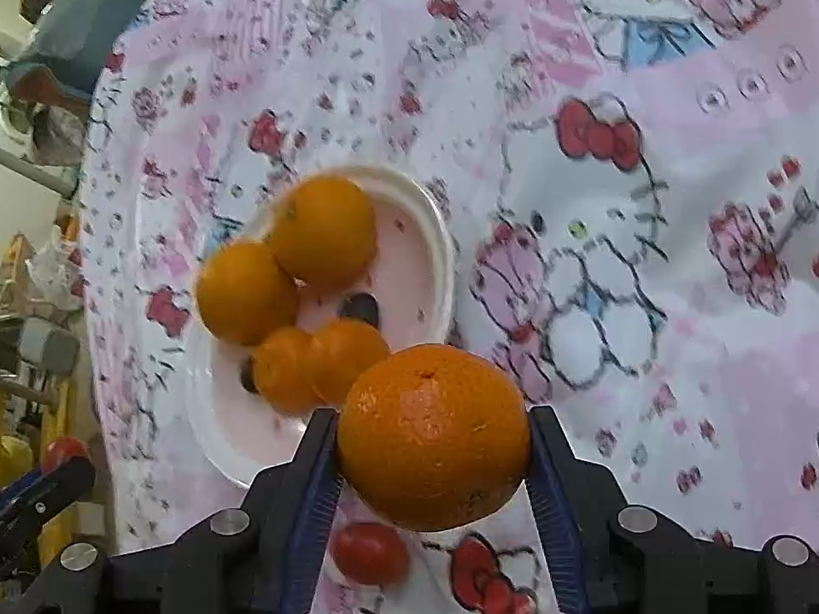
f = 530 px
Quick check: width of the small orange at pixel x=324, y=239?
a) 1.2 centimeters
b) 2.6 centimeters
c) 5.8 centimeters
c)
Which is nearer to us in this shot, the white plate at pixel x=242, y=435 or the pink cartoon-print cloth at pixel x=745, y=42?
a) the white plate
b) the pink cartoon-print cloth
b)
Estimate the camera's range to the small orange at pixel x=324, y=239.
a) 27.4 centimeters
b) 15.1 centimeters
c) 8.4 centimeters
a)
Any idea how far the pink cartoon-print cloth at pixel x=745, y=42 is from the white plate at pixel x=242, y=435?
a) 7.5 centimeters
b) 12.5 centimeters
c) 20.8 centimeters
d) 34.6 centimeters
d)
